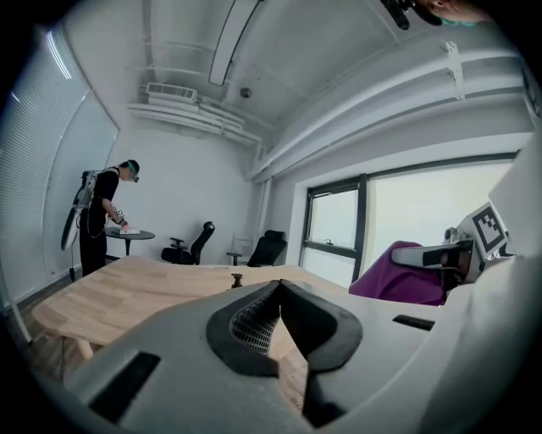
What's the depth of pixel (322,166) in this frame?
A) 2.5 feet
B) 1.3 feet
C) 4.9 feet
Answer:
C) 4.9 feet
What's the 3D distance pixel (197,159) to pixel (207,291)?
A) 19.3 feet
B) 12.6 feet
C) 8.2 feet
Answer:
C) 8.2 feet
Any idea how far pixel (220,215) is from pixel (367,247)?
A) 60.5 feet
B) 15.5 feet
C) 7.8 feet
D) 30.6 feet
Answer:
C) 7.8 feet
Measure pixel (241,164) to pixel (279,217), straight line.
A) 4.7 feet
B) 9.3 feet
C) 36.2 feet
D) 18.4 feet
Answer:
A) 4.7 feet
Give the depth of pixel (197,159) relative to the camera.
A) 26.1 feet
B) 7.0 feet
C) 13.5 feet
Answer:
B) 7.0 feet
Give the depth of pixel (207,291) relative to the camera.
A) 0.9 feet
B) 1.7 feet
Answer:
B) 1.7 feet
